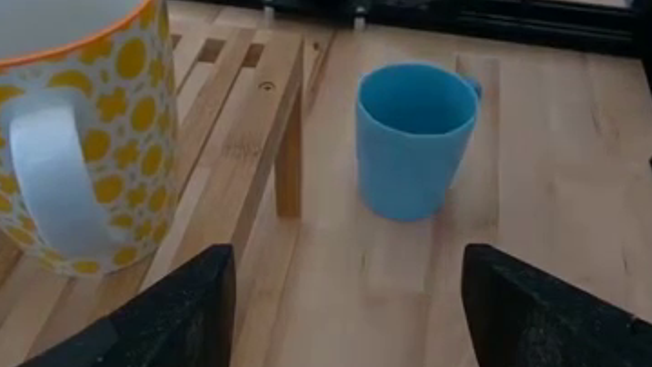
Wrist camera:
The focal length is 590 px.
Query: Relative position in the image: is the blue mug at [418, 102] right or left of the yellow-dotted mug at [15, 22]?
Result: right
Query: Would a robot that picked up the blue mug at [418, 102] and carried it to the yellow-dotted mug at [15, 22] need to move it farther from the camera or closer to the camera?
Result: closer
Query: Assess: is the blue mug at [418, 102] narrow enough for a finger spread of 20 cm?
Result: yes
